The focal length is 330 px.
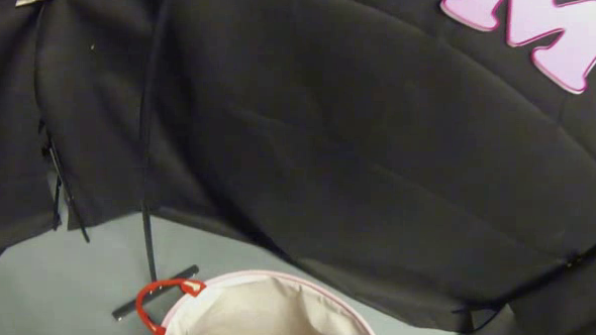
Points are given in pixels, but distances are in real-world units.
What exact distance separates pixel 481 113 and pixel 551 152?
0.635ft

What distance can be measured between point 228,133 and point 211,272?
0.55m

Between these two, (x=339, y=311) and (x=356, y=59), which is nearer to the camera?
(x=339, y=311)

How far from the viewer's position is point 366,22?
54.9cm

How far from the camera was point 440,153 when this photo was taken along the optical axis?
2.136 feet

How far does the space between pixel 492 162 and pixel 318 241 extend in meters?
0.54

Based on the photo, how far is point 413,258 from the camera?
2.738ft

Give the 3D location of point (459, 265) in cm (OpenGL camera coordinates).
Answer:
(46.1, -29.9, -79.7)

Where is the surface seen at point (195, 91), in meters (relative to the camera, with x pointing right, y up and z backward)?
(-0.241, 0.217, -0.733)

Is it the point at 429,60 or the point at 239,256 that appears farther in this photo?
the point at 239,256

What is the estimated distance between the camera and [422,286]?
0.89 meters

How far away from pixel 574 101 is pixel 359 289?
2.903ft

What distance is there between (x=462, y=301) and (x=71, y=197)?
1361 millimetres

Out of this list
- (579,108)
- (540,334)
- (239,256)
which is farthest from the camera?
(239,256)

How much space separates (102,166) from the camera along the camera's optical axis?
34.99 inches

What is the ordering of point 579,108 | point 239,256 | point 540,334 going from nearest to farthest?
1. point 579,108
2. point 540,334
3. point 239,256

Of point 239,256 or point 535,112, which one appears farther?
point 239,256

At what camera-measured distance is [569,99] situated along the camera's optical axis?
500 mm

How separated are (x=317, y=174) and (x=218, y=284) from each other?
378 millimetres

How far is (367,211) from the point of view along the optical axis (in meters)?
0.80

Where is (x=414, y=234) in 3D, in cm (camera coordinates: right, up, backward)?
(30.4, -18.9, -78.4)

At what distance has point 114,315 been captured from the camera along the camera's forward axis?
2.563 feet

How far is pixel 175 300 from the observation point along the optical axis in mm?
930
